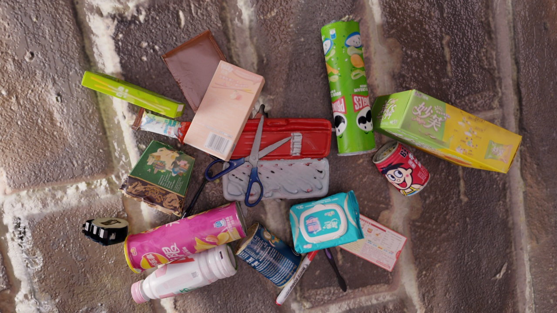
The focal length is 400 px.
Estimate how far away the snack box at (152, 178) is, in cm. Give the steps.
Edges: (122, 184), (182, 210)
True size across the view: about 11.7 cm
Size in pixels = sqrt((182 - 122)^2 + (210 - 184)^2) = 65 px
Distance from the camera = focal length * true size / size in pixels = 400 * 11.7 / 65 = 72.0 cm
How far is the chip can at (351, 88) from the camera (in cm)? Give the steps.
Edges: (339, 20), (358, 154)
True size across the view: about 24.3 cm
Size in pixels = sqrt((358 - 339)^2 + (154 - 20)^2) = 135 px
Distance from the camera = focal length * true size / size in pixels = 400 * 24.3 / 135 = 72.0 cm
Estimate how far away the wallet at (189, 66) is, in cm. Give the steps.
Edges: (163, 54), (195, 112)
True size across the view: about 11.9 cm
Size in pixels = sqrt((195 - 163)^2 + (112 - 54)^2) = 66 px
Distance from the camera = focal length * true size / size in pixels = 400 * 11.9 / 66 = 72.1 cm
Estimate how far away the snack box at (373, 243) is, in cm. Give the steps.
Edges: (340, 245), (392, 270)
True size across the view: about 11.4 cm
Size in pixels = sqrt((392 - 340)^2 + (270 - 245)^2) = 58 px
Distance from the camera = focal length * true size / size in pixels = 400 * 11.4 / 58 = 78.6 cm
